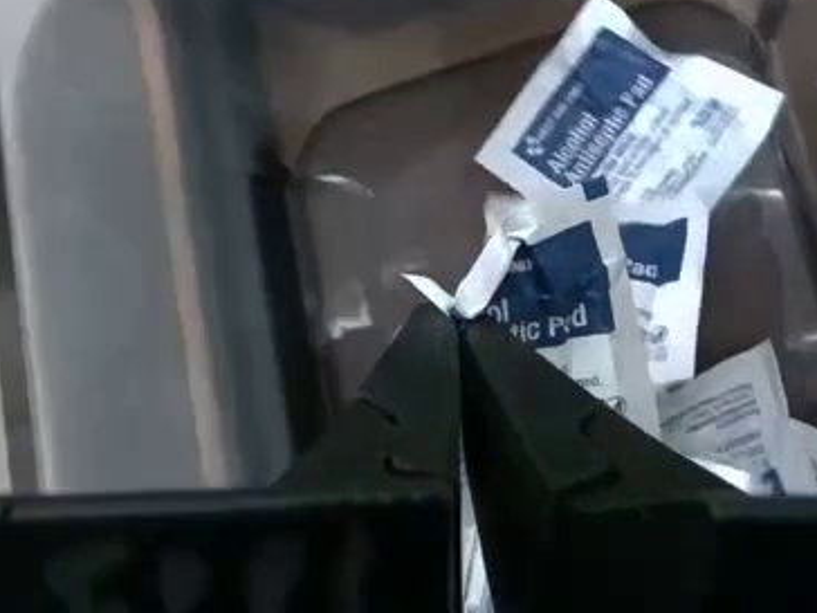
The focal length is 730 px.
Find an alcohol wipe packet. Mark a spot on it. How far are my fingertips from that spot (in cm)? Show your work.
Where the fingertips would meet: at (466, 343), depth ≈ 11.0 cm
Alcohol wipe packet: at (634, 115), depth ≈ 16.4 cm
Forward = object depth - fingertip depth = 16.4 - 11.0 = 5.4 cm
Right of the fingertips ≈ 4.3 cm
Down from the fingertips ≈ -4.2 cm
Straight-line distance = √(forward² + right² + down²) = √(5.4² + 4.3² + (-4.2)²) = 8.1 cm
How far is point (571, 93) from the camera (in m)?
0.170
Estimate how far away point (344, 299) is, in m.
0.194
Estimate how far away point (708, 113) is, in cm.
15.8
